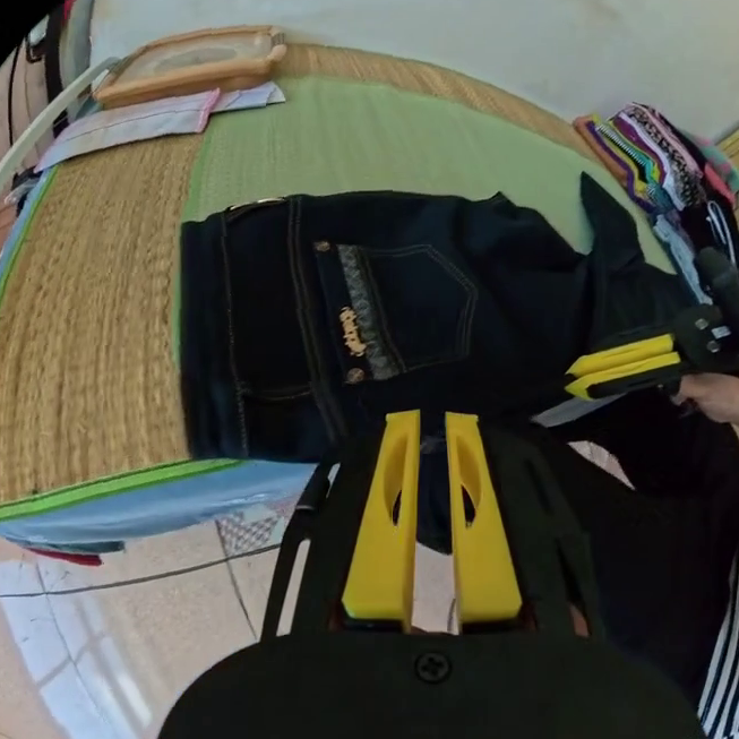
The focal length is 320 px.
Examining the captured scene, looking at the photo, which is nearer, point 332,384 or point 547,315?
point 332,384

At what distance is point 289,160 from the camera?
1.495 feet

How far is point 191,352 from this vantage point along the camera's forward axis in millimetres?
259

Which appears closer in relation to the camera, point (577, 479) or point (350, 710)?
point (350, 710)

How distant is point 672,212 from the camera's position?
2.389ft

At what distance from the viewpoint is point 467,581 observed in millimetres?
57

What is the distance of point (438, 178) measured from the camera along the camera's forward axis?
52.7 centimetres

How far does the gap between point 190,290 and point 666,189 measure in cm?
146.4

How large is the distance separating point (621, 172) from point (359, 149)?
1.126m

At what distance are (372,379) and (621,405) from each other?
66.8 cm

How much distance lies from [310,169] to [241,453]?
0.430m

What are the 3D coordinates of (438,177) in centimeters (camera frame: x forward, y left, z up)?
(52.9, -10.9, 35.7)

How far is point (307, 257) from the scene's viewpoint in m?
0.325

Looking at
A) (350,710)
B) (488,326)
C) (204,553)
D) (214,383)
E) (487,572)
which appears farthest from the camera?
(204,553)

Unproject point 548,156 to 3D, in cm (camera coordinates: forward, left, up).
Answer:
(74.2, -47.8, 65.8)

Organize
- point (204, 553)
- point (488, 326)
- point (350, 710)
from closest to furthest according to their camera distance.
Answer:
point (350, 710) < point (488, 326) < point (204, 553)

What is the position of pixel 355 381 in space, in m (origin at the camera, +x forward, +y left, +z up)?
(0.293, 0.013, -0.011)

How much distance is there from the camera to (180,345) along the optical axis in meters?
0.262

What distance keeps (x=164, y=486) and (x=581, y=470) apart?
448 millimetres

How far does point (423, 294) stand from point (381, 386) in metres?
0.131

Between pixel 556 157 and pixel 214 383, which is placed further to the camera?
pixel 556 157

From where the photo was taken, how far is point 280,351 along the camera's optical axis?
284 millimetres

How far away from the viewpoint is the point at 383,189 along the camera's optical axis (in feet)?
1.561
